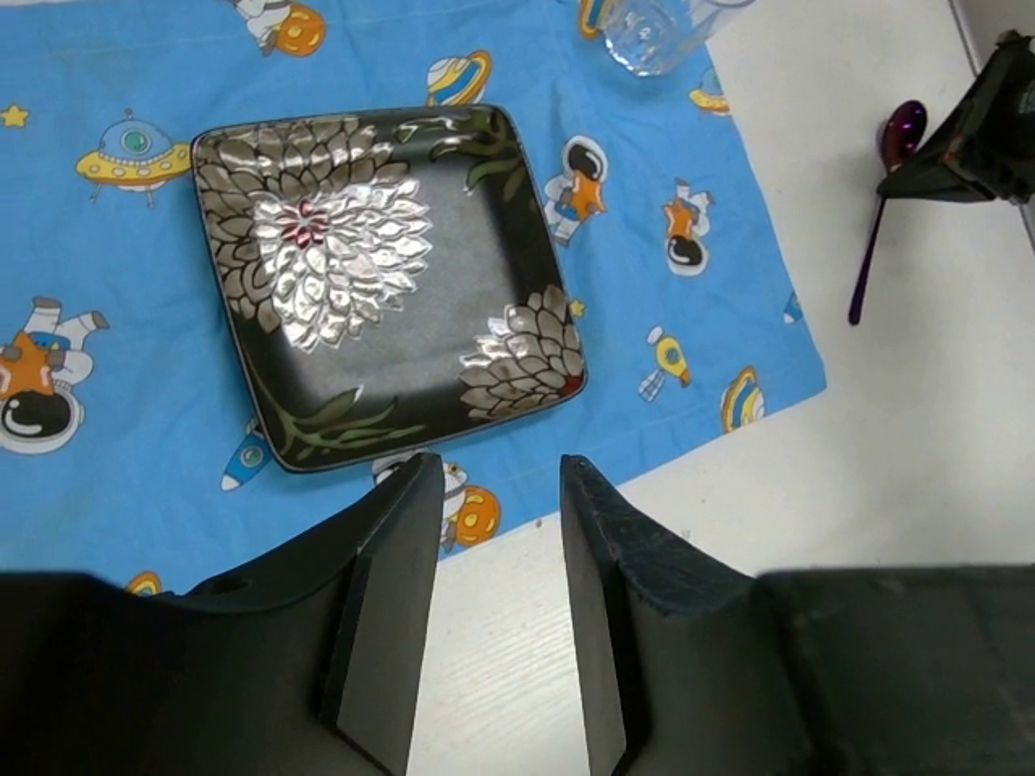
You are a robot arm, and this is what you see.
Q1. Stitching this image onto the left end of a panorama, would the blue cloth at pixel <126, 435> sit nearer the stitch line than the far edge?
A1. no

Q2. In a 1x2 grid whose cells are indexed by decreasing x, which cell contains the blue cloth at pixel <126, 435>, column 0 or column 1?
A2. column 1

